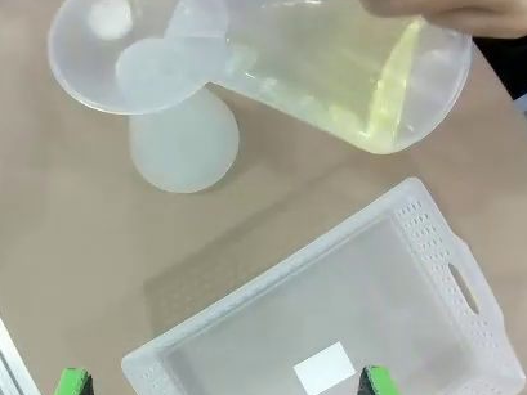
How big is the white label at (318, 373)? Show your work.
Actual size ≈ 5.2 cm
Edge pixels: (301, 383), (349, 356)
Apparent size = sqrt((349 - 301)^2 + (383 - 356)^2) = 55 px
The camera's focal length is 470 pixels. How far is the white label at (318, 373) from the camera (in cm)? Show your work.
Depth = focal length * actual size / apparent size = 470 * 5.2 / 55 = 44.4 cm
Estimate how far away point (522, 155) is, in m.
0.42
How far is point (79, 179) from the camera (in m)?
0.46
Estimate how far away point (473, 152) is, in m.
0.42
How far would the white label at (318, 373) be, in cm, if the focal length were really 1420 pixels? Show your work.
Depth = focal length * actual size / apparent size = 1420 * 5.2 / 55 = 134.3 cm
